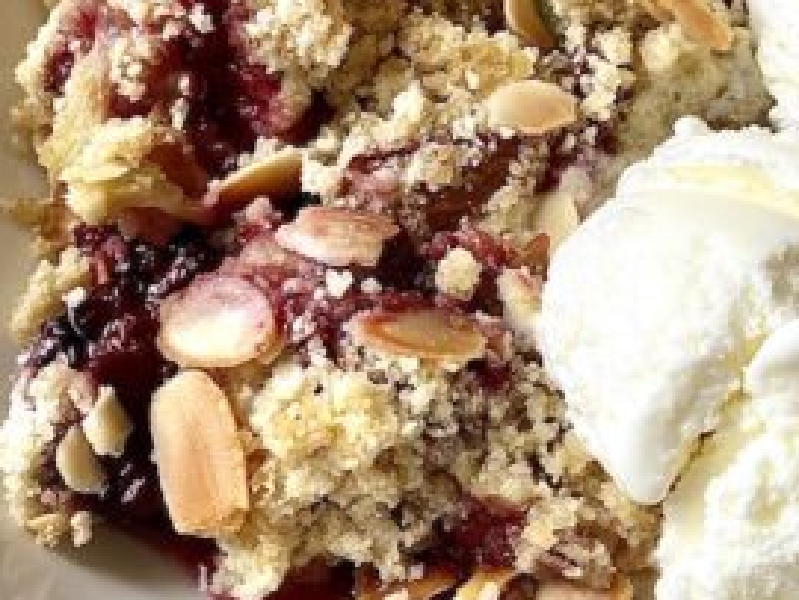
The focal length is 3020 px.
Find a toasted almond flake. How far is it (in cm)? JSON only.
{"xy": [196, 456], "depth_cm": 29.7}
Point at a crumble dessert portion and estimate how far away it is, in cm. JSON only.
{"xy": [386, 175], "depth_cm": 31.3}
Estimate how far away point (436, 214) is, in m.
0.31
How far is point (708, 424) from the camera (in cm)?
27.9
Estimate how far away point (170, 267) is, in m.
0.31
